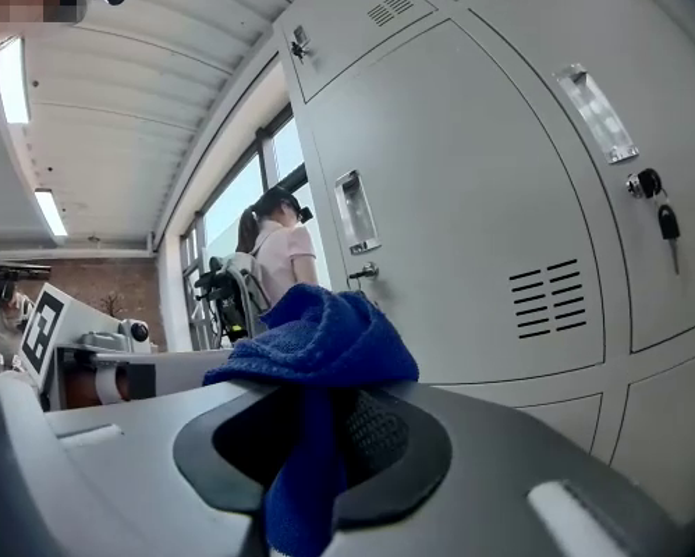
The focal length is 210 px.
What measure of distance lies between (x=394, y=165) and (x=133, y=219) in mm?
4058

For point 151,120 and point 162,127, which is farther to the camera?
point 162,127

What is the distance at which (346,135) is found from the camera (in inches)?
10.09

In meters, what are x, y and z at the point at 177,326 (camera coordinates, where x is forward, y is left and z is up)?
(2.736, 2.701, -0.848)

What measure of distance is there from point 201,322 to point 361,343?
3368 millimetres

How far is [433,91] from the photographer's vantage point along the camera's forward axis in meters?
0.185

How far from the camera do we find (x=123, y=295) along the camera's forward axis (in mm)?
2592

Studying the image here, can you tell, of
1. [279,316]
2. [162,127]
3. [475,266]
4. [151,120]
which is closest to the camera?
[279,316]

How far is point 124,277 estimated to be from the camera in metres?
2.624

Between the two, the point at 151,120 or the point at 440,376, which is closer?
the point at 440,376

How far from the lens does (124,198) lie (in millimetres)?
1770

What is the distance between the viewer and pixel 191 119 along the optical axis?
128.8cm

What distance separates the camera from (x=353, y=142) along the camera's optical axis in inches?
9.92

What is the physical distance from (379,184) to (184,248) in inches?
150.39

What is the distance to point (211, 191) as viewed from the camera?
82.25 inches

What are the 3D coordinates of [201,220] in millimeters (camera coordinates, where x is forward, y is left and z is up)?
(2432, 2027, 785)

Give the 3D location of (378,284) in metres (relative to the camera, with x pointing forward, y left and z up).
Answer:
(0.252, -0.037, -0.008)

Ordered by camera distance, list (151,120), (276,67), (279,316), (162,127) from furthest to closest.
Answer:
1. (162,127)
2. (151,120)
3. (276,67)
4. (279,316)

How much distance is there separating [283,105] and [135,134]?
59.02 inches

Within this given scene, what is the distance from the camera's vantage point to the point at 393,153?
22.5 cm

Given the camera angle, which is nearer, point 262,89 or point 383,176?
point 383,176

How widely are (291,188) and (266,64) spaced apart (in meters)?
0.958

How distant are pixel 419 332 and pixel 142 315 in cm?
473.5
